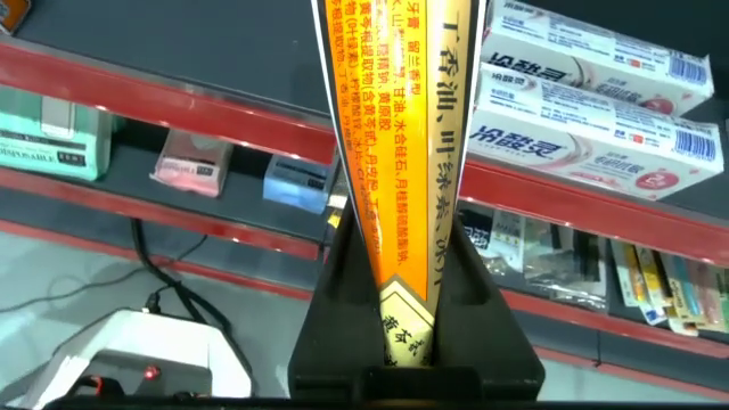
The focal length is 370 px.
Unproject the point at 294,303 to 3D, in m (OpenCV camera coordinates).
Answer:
(-0.198, 0.296, 1.153)

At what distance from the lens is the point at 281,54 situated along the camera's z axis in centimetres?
32.9

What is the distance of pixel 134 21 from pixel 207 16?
0.060m

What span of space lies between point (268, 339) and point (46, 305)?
2.093ft

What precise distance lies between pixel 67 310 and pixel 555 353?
1.404 m

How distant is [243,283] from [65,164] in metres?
0.547

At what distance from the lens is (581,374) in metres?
1.197

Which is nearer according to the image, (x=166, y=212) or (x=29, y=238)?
(x=166, y=212)

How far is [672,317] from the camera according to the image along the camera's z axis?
732 mm

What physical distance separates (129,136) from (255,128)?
0.542 metres

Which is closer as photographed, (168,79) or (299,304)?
(168,79)

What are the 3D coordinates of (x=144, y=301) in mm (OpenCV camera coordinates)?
(-628, 276, 1101)

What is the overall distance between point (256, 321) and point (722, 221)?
1.074 meters

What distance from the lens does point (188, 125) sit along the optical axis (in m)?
0.328

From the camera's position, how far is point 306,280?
108.6 cm

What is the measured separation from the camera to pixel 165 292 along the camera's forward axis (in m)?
1.112

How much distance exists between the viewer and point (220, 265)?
3.515ft

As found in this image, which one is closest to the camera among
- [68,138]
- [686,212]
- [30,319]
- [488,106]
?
[488,106]

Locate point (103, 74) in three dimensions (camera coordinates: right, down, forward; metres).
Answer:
(-0.208, -0.108, 0.306)

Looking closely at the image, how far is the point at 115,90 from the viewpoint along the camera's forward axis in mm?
314

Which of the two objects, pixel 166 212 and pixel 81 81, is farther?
pixel 166 212

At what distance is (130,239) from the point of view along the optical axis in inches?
41.43

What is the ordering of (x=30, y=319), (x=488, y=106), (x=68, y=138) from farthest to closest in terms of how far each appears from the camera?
(x=30, y=319) > (x=68, y=138) > (x=488, y=106)
